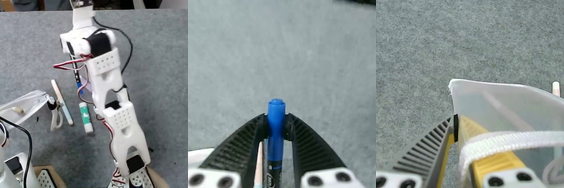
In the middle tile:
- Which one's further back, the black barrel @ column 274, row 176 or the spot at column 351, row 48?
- The spot at column 351, row 48.
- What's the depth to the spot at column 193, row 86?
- 30.3 centimetres.
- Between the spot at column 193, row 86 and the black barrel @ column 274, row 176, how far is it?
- 23.1 centimetres.
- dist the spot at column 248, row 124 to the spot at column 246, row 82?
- 18.4 centimetres.
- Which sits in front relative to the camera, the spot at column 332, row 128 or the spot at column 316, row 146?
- The spot at column 316, row 146.
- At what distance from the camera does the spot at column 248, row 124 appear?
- 11.5 centimetres.
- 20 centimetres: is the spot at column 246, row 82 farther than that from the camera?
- Yes.
